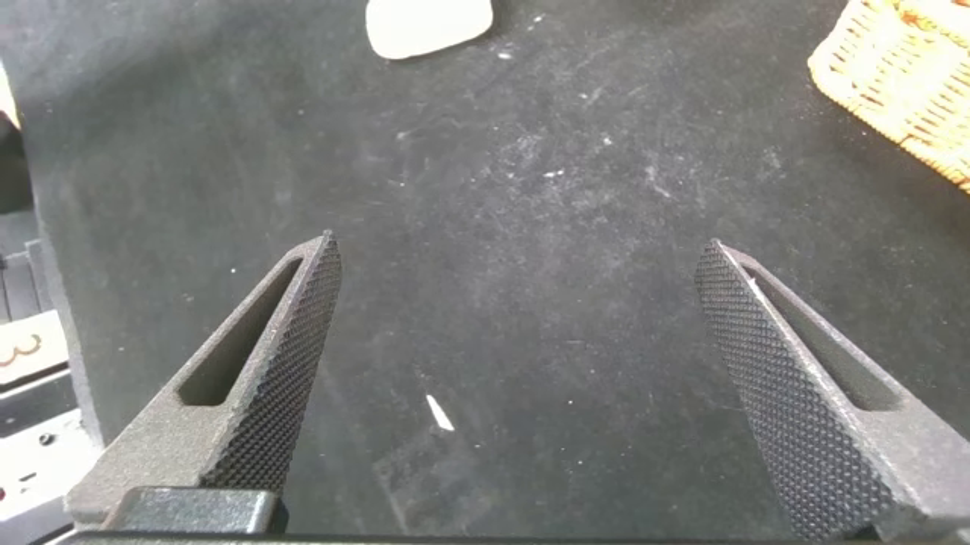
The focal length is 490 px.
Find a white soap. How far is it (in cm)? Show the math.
Location: (416, 28)
Edge pixels: (367, 29), (487, 29)
Apparent span = 487 - 367 = 120 px
Actual span ~ 8.4 cm
Distance from the camera = focal length * actual span / apparent span = 490 * 8.4 / 120 = 34.3 cm
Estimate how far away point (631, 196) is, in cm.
27.4
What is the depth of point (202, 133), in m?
0.37
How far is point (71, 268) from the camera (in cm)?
35.5
